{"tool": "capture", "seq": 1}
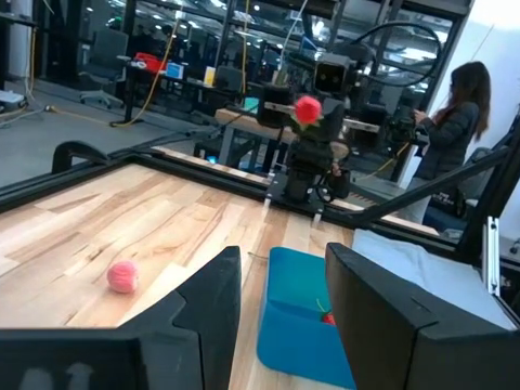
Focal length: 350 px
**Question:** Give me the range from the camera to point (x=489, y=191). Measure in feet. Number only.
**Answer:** 2.3

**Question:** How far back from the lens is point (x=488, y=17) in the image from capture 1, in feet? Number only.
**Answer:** 11.8

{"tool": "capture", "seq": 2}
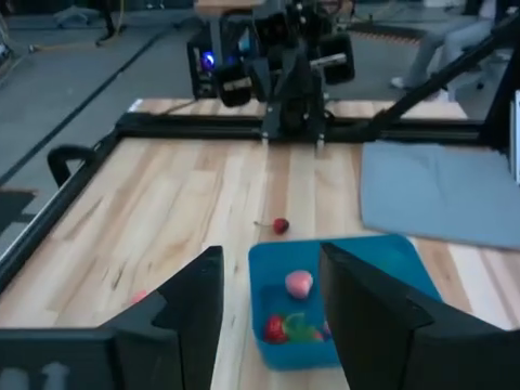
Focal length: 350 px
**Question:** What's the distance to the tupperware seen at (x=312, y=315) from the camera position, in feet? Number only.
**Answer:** 1.4

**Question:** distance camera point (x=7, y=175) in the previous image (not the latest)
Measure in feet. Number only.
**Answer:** 7.6

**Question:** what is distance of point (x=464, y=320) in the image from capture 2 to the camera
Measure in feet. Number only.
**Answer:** 0.2

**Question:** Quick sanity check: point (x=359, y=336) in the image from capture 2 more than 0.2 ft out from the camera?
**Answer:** yep

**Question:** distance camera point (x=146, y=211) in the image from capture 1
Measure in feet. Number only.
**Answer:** 1.9

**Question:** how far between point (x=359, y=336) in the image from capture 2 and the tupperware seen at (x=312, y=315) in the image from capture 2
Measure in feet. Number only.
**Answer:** 1.2

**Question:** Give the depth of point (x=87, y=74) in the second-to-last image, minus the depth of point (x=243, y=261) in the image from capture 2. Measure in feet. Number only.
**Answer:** 13.0

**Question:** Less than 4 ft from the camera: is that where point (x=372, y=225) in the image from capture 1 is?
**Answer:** yep

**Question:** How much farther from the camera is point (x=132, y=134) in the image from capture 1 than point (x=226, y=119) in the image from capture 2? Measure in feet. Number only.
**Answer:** 10.5

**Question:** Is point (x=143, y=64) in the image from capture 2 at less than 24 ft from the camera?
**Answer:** yep

